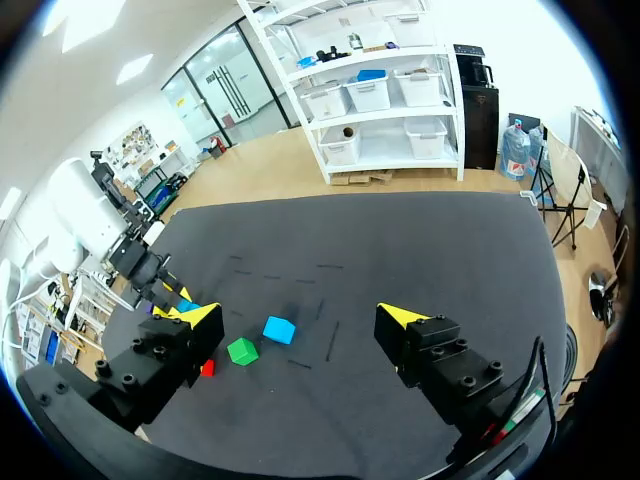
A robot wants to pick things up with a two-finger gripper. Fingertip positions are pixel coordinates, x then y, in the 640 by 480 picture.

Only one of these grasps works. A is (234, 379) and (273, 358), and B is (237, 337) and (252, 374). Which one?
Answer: B

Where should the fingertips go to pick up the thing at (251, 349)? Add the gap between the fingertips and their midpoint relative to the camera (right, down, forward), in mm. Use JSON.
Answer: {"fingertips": [[230, 370], [261, 332]], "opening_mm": 83, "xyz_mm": [-92, 182, 275]}

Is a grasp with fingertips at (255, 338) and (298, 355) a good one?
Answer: No

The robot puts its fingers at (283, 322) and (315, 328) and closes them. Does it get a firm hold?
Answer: No

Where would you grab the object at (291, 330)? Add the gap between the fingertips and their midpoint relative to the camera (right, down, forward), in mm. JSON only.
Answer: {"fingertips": [[263, 323], [305, 340]], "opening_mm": 78, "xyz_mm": [-33, 144, 281]}

